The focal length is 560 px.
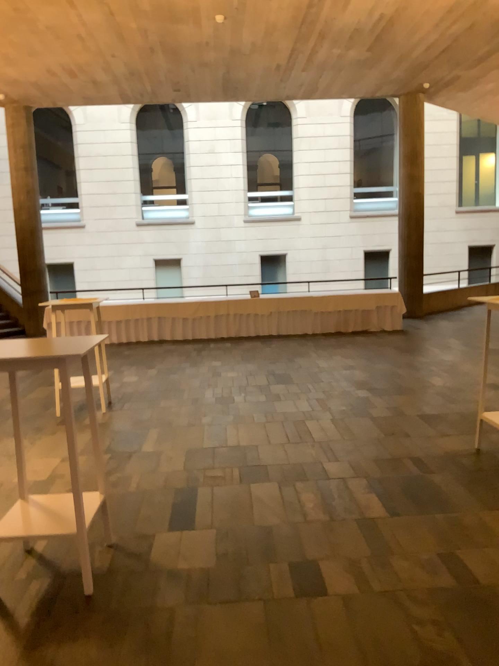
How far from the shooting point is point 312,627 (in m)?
2.35

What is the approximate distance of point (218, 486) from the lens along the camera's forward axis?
150 inches

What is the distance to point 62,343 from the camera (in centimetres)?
273

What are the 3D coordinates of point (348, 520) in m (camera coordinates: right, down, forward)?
(0.58, 1.13, 3.24)

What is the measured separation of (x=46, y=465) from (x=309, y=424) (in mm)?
2204

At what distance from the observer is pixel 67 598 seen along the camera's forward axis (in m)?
2.63

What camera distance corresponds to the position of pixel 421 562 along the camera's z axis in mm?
2773

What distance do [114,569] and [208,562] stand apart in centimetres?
48

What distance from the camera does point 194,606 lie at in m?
2.52

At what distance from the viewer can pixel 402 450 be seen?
4.25 metres

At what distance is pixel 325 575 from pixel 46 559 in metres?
1.44

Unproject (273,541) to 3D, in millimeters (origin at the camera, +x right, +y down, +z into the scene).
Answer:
(134, 1182, 3057)

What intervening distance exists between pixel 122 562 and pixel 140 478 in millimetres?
1110

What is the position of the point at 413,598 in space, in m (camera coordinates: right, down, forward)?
(0.74, 1.22, 2.50)

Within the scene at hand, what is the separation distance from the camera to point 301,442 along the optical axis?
455cm

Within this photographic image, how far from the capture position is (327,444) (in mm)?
4457
